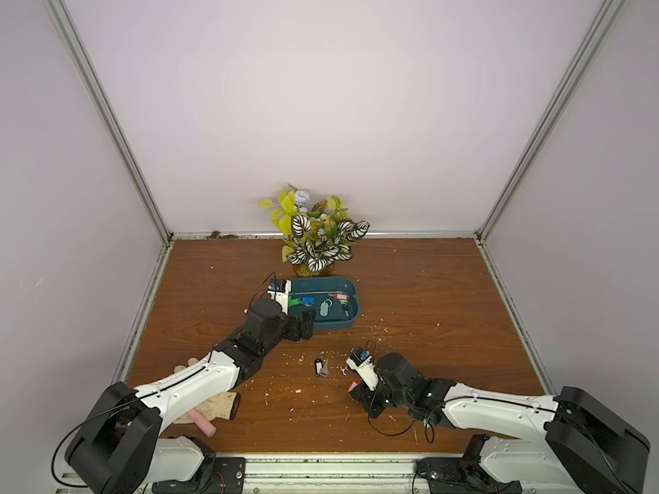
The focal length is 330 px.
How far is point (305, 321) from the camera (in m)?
0.769
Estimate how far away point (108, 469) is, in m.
0.421
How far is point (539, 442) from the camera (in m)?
0.479
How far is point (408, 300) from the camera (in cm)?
106.2
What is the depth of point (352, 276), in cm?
112.1
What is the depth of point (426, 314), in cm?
102.4
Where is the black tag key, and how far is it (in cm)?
(321, 367), 91.3 cm
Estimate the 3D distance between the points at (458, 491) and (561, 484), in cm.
28.1
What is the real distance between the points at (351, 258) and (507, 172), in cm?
60.5
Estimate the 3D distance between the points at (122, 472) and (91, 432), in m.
0.070
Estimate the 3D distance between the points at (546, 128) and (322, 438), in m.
1.015
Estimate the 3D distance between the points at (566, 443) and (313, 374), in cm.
57.8
